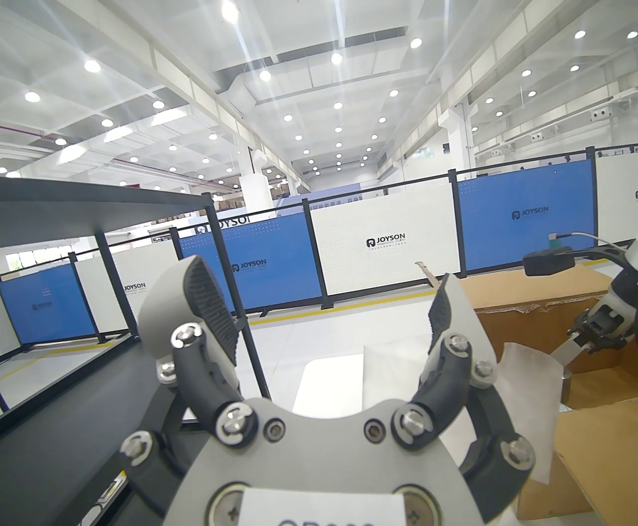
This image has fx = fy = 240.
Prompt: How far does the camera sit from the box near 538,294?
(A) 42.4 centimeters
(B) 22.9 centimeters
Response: (A)

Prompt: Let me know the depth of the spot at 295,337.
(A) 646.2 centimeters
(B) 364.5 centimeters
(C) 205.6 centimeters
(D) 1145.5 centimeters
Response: (C)

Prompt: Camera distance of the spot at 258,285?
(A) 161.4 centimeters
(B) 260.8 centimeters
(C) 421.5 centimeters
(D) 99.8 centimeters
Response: (B)

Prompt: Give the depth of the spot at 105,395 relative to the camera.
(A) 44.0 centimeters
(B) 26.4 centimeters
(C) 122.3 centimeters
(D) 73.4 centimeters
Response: (A)

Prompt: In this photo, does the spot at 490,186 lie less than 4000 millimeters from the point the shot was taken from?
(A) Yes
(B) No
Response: (A)

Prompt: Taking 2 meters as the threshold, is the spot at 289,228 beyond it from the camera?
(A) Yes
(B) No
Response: (A)

